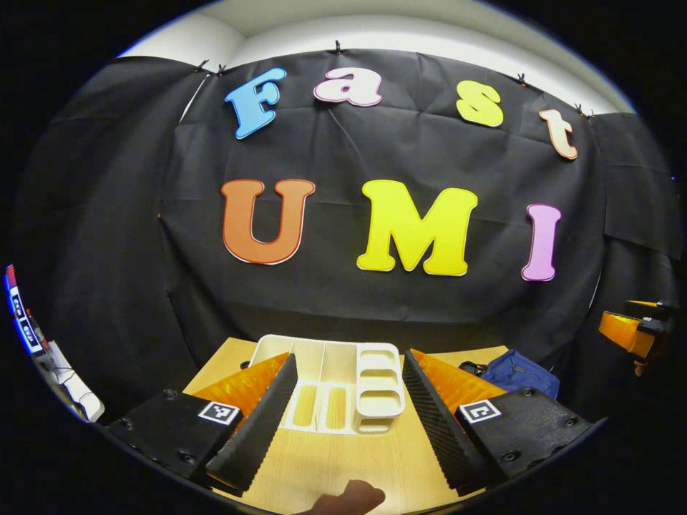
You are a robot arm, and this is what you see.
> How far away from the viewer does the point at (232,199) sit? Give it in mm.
633 millimeters
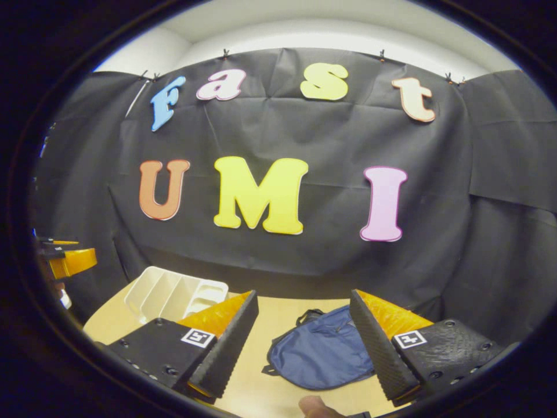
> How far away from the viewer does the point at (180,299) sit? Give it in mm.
521 millimeters
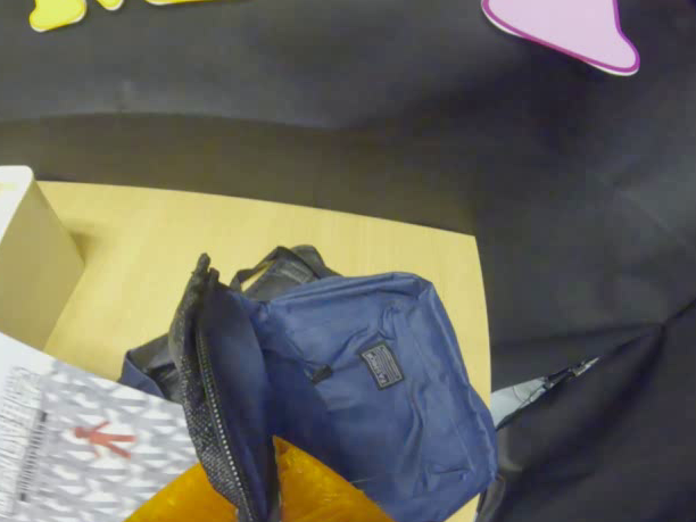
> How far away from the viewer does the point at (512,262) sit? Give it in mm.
535 millimeters
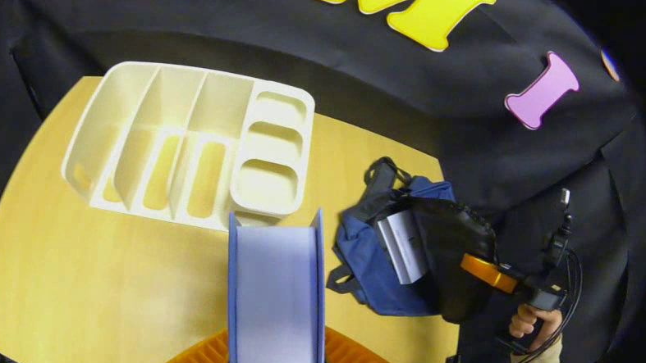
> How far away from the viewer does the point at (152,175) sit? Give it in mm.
403 millimeters
